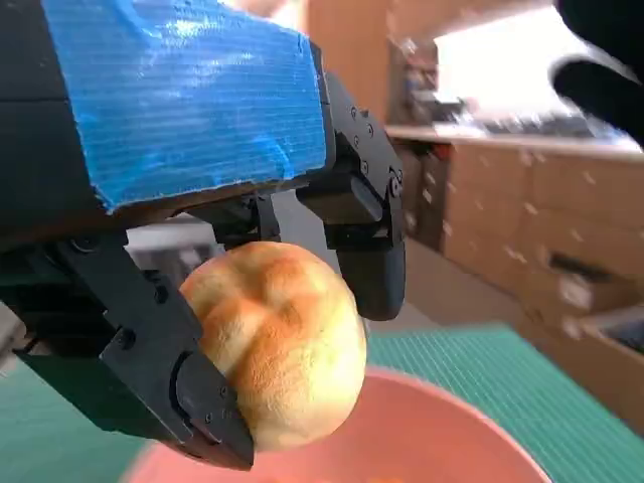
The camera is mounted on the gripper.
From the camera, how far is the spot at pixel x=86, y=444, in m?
Roughly 0.315 m.

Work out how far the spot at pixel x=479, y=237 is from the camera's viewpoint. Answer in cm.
Roughly 230.5 cm.

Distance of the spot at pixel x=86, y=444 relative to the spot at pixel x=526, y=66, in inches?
Roughly 101.6 in.

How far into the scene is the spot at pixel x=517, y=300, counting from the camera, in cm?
Roughly 202.8 cm.

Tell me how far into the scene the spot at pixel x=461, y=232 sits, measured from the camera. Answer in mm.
Roughly 2471 mm.

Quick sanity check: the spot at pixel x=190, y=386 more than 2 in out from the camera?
Yes.

